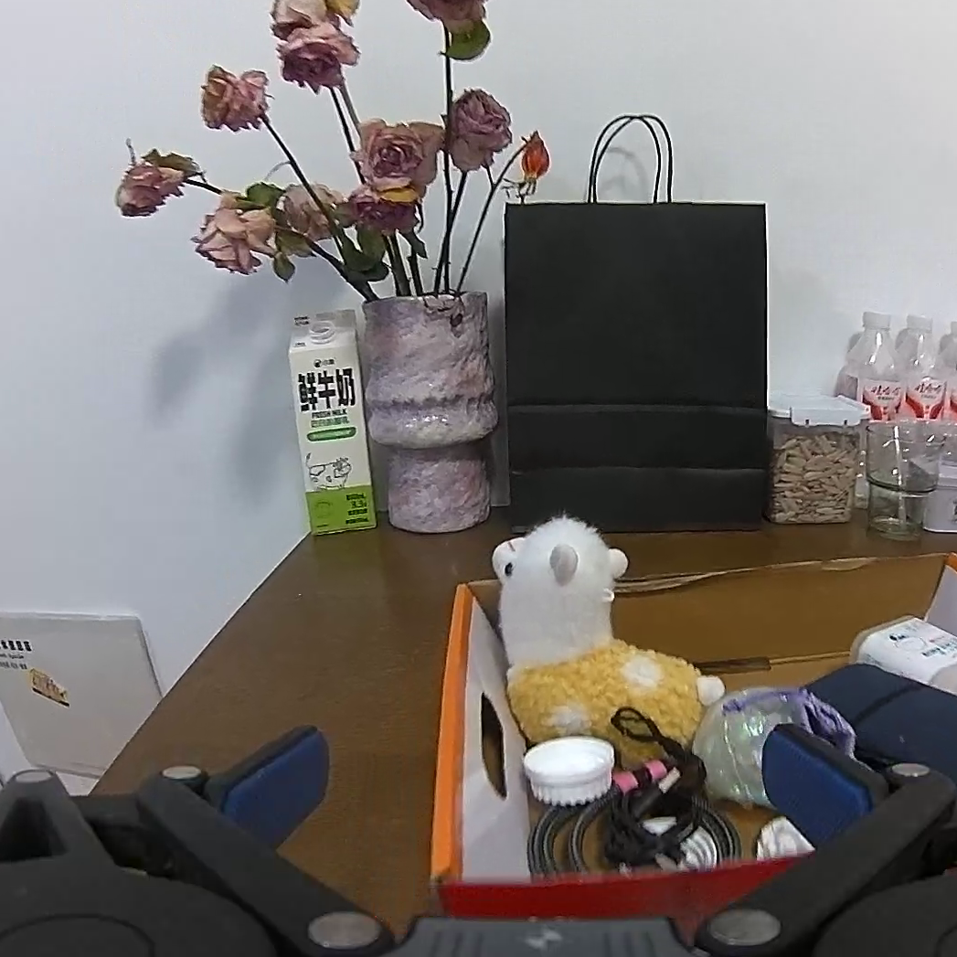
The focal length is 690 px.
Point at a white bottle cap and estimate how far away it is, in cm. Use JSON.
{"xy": [564, 770], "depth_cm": 29.5}
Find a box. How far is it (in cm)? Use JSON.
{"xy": [325, 340], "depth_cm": 64.7}
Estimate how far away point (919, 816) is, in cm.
7.9
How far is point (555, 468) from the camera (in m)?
0.666
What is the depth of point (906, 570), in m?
0.414
